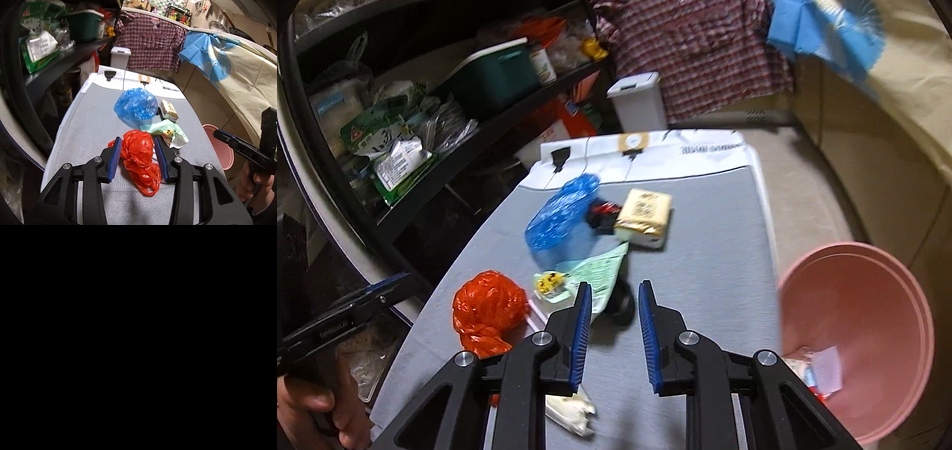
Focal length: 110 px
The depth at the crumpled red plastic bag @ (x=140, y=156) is 16.1 cm.
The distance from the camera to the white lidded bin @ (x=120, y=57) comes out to 89.0 cm.
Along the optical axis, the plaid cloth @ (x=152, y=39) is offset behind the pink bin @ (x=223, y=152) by 56.6 cm.
